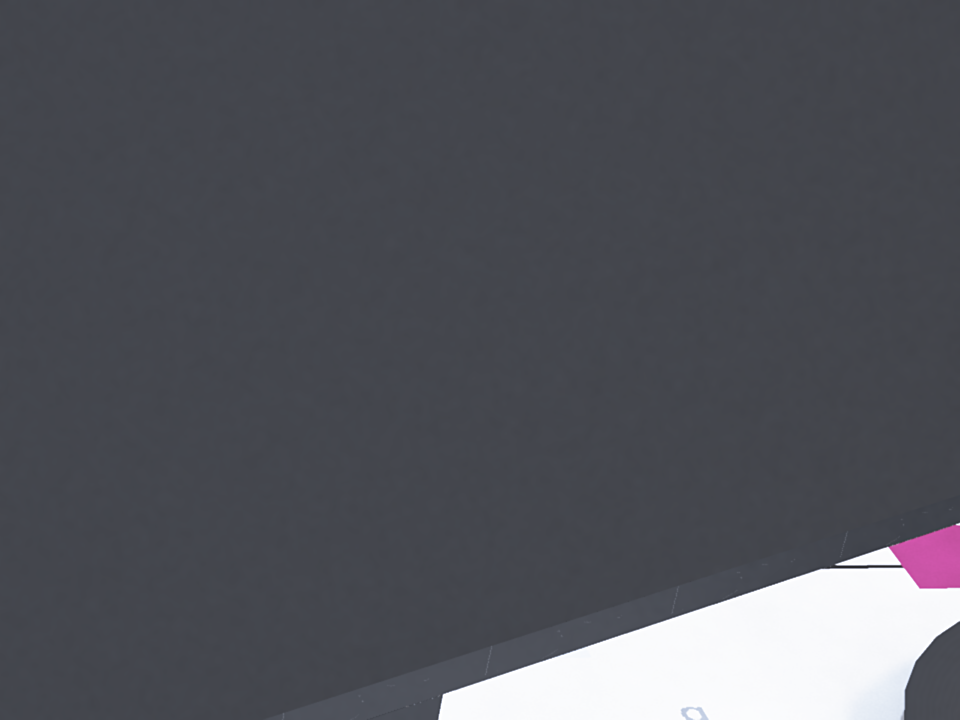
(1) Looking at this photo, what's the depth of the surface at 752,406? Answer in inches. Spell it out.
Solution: Thirty-three inches.
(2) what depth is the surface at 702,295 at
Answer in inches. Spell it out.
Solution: Thirty-one inches.
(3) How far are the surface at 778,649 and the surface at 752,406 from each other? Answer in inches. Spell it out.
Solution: Thirteen inches.
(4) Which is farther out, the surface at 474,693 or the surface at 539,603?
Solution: The surface at 474,693.
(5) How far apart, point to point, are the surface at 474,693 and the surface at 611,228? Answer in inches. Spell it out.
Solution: Fourteen inches.
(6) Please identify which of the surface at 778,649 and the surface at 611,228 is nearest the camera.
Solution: The surface at 611,228.
